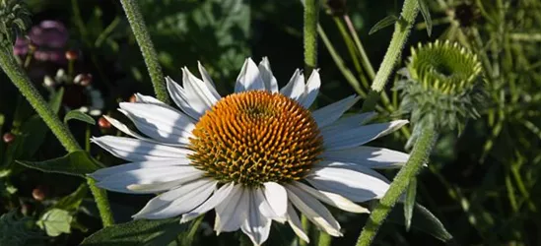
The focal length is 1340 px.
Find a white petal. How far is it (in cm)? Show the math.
Pixel: (149, 178)
Opposite edges: (97, 185), (203, 172)
Span in pixels = √((203 − 97)² + (185 − 172)²) = 107 px
True span ≈ 3.3 cm
Distance = focal length × true span ÷ span in pixels = 1340 × 3.3 ÷ 107 = 41.3 cm
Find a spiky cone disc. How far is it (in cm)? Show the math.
Pixel: (441, 86)
Opposite edges: (437, 127), (447, 40)
Span in pixels = √((447 − 437)² + (127 − 40)²) = 88 px
True span ≈ 2.4 cm
Distance = focal length × true span ÷ span in pixels = 1340 × 2.4 ÷ 88 = 36.5 cm
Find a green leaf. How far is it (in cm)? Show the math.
Pixel: (67, 164)
Opposite edges: (18, 162), (101, 163)
Span in pixels = √((101 − 18)² + (163 − 162)²) = 83 px
True span ≈ 2.6 cm
Distance = focal length × true span ÷ span in pixels = 1340 × 2.6 ÷ 83 = 42.0 cm
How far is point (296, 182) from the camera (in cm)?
41.9
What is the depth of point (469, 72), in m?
0.373
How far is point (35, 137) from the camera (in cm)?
48.7
